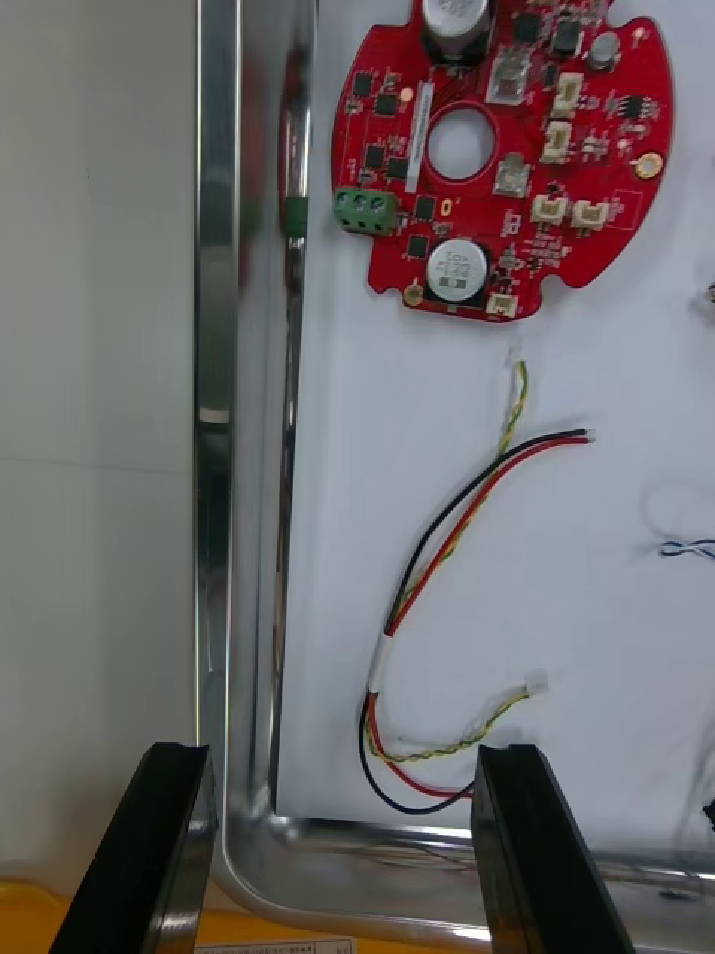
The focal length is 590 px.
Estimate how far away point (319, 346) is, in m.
0.185
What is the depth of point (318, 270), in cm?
17.9
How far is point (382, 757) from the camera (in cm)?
22.5
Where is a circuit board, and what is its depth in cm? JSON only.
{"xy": [498, 149], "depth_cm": 15.7}
